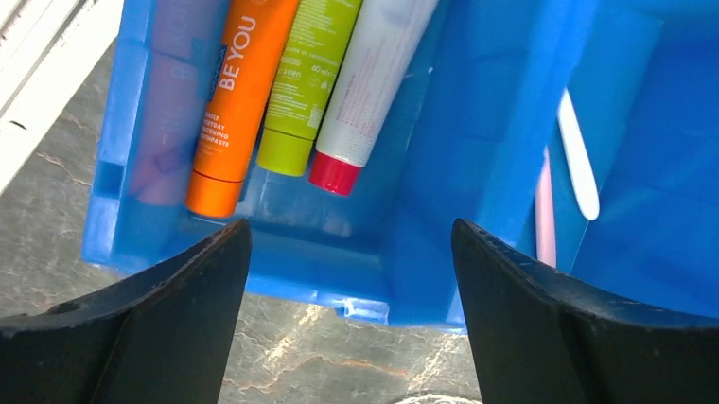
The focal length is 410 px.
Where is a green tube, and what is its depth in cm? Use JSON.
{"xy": [317, 43], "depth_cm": 22.5}
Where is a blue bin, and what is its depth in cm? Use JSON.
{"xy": [618, 25], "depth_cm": 27.4}
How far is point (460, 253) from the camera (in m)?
0.135
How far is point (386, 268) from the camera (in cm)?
25.8
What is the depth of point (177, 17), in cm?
15.7
